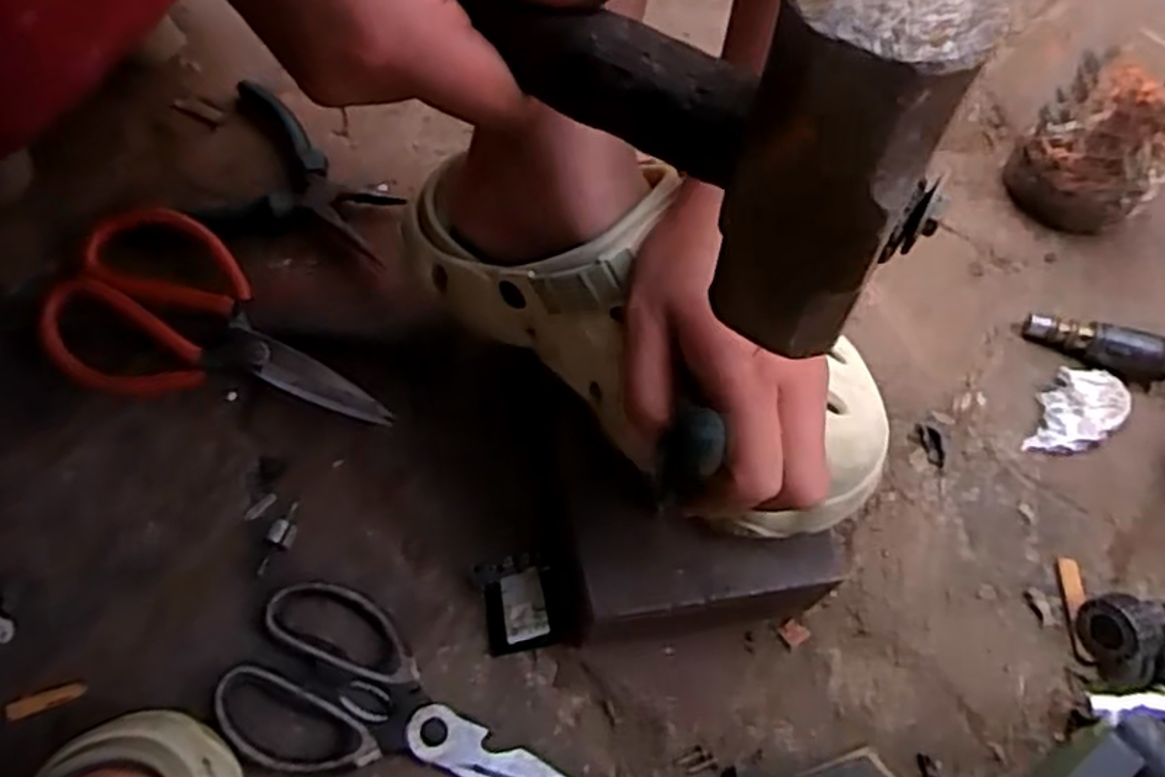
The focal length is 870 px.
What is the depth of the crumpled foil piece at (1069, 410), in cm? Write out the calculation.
Endpoints: (1037, 401), (1132, 401)
True span ≈ 5.6 cm
Span in the image = 1132 - 1037 = 95 px
Depth = focal length · true span / span in the image = 870 · 5.6 / 95 = 51.3 cm
